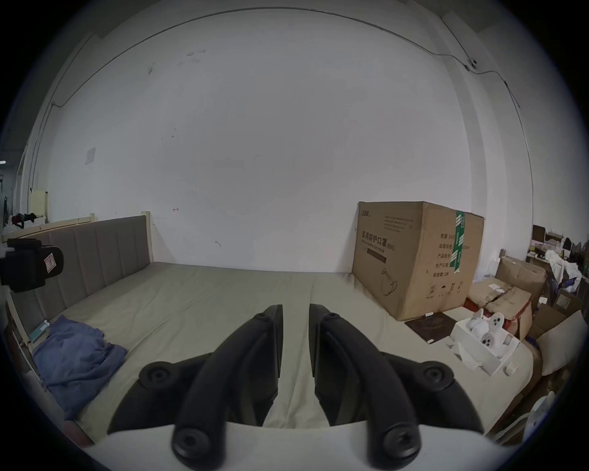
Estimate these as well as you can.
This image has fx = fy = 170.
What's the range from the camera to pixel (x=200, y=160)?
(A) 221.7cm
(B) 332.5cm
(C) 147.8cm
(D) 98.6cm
(D) 98.6cm
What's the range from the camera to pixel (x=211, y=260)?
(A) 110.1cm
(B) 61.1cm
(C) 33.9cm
(A) 110.1cm
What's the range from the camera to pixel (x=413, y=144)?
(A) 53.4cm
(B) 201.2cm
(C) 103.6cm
(C) 103.6cm
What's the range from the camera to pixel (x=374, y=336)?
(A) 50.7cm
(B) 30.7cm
(A) 50.7cm
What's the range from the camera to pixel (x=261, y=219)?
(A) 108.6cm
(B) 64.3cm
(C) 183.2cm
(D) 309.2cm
(A) 108.6cm
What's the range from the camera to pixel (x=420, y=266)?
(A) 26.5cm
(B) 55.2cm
(B) 55.2cm
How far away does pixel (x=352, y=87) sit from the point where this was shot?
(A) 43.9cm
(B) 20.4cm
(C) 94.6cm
(C) 94.6cm
